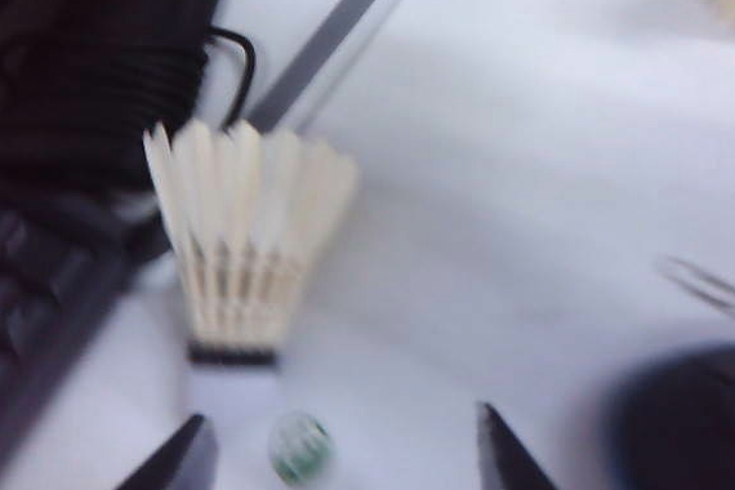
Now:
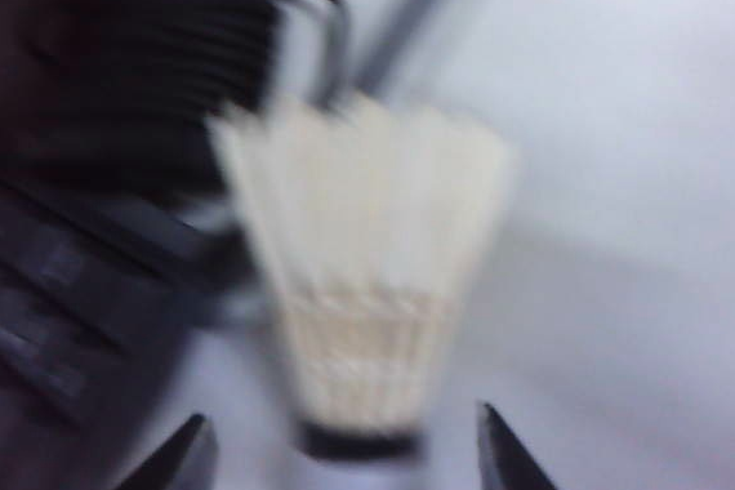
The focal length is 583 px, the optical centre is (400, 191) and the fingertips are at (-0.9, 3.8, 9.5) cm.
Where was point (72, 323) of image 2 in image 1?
[23, 283]
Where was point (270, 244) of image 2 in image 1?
[173, 218]
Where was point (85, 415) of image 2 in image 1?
[29, 350]
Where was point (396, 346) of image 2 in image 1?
[258, 290]
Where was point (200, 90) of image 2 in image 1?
[137, 113]
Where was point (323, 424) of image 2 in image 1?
[202, 344]
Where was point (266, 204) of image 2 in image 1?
[174, 191]
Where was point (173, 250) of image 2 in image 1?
[107, 235]
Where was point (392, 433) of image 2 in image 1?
[252, 350]
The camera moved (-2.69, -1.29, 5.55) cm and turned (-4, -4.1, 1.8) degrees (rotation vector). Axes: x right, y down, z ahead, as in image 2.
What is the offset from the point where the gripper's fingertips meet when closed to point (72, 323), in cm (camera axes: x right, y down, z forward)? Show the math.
Match in image 1: (23, 283)
Lens distortion: small
Without the rotation = (23, 283) rotated by (4, 4.1, -1.8) degrees = (85, 249)
Shift in y = 249 − 323 = -74 px
Pixels from centre = 249 − 191 = 58 px
Depth = (focal length × move down − pixels from centre × move ahead) / shift = (583 × (-1.29) − 58 × 5.55) / (-74) = (-752.07 − 321.9) / (-74) = -1073.97 / (-74) = 14.5 cm
Right of the camera = (x − centre x) × depth / focal length = (72 − 400) × 14.5 / 583 = -8.2 cm
Down from the camera = (y − centre y) × depth / focal length = (323 − 191) × 14.5 / 583 = 3.3 cm
From the fingertips = (right, down, depth) − fingertips = (-8.2, 3.3, 14.5) − (-0.9, 3.8, 9.5) = (-7.3, -0.5, 5.0) cm
Is that point where the fingertips would close? no
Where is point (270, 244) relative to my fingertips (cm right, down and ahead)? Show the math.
Match in image 1: (173, 218)
Lens distortion: small
Without the rotation = (173, 218) rotated by (4, 4.1, -1.8) degrees = (220, 183)
Shift in y = 183 − 244 = -61 px
Pixels from centre = 183 − 191 = -8 px
Depth = (focal length × move down − pixels from centre × move ahead) / shift = (583 × (-1.29) − (-8) × 5.55) / (-61) = (-752.07 − (-44.4)) / (-61) = -707.67 / (-61) = 11.6 cm
Right of the camera = (x − centre x) × depth / focal length = (270 − 400) × 11.6 / 583 = -2.6 cm
Down from the camera = (y − centre y) × depth / focal length = (244 − 191) × 11.6 / 583 = 1.1 cm
From the fingertips = (right, down, depth) − fingertips = (-2.6, 1.1, 11.6) − (-0.9, 3.8, 9.5) = (-1.7, -2.7, 2.1) cm
Is that point where the fingertips would close? no
